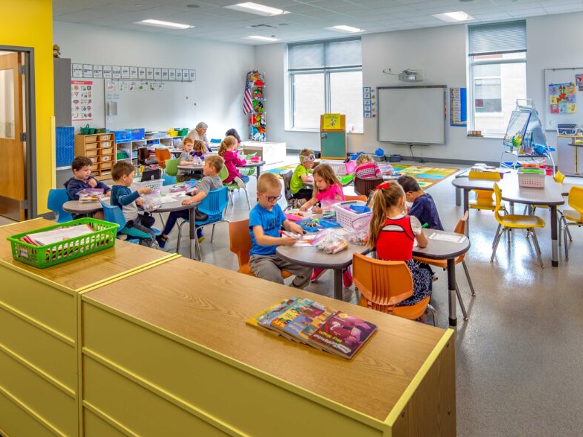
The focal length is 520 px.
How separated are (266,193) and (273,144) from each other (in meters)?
9.84

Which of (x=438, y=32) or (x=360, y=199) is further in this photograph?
(x=438, y=32)

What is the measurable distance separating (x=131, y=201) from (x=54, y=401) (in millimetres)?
2783

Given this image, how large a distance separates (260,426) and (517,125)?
404 inches

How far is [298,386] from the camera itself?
134 centimetres

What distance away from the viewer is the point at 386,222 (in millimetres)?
3280

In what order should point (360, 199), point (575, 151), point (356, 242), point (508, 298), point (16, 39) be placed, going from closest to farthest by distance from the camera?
point (356, 242)
point (508, 298)
point (360, 199)
point (16, 39)
point (575, 151)

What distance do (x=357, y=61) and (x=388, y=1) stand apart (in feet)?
16.2

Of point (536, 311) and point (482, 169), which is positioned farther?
point (482, 169)

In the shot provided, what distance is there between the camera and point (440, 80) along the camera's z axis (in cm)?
1262

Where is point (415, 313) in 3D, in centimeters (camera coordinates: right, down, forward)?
(75, 57, 314)

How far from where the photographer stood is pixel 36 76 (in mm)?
6830

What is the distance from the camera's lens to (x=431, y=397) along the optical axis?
55.6 inches

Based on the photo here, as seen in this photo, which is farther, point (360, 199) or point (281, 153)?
point (281, 153)

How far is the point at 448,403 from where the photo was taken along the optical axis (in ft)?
5.00

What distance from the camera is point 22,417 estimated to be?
2.36m

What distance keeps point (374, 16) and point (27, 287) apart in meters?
9.94

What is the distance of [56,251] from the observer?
88.7 inches

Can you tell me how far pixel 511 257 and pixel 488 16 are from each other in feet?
23.6

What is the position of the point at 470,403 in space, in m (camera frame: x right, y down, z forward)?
(0.99, 1.02, 2.89)

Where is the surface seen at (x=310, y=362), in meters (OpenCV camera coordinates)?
(0.05, 0.40, 1.46)

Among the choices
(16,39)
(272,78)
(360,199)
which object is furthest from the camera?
(272,78)

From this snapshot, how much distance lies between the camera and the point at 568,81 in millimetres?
10822
